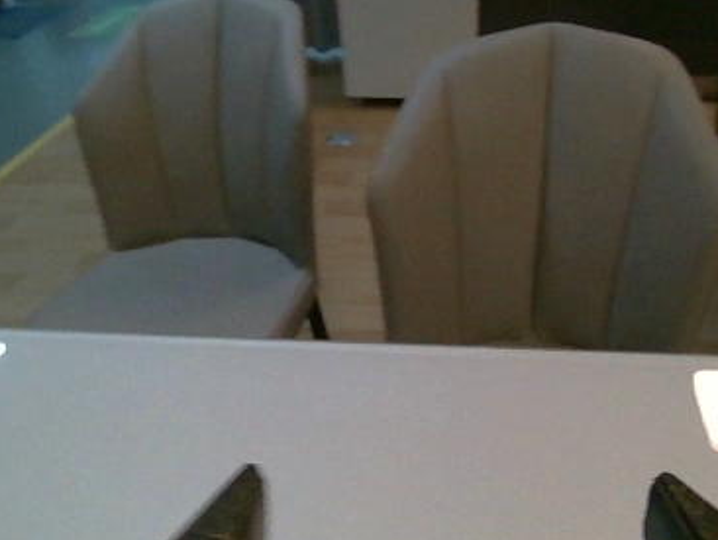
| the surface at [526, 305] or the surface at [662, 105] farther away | The surface at [526, 305]. |
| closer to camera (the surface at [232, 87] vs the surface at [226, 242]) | The surface at [232, 87]. |
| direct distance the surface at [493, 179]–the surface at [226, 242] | 76.4cm. |
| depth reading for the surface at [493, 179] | 104.8cm. |
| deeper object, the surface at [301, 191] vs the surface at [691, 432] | The surface at [301, 191]. |
